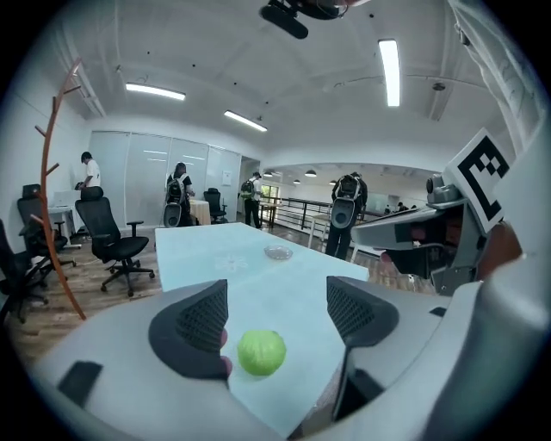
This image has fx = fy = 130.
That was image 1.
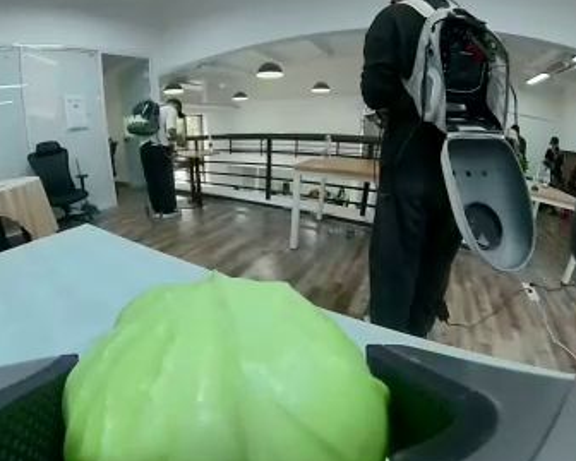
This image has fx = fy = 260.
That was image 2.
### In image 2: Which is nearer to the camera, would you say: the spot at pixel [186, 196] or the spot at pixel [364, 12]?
The spot at pixel [364, 12]

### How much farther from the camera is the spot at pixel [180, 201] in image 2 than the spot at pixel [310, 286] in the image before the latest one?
300 cm

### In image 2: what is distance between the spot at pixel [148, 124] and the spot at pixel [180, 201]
139 cm

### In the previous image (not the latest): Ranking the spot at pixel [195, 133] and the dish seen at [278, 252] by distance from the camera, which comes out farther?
The spot at pixel [195, 133]

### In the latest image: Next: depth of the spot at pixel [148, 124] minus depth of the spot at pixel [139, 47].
-56 cm

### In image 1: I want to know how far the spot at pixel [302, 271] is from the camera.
56 cm

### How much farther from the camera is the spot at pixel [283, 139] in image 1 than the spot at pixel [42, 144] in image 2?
189 cm

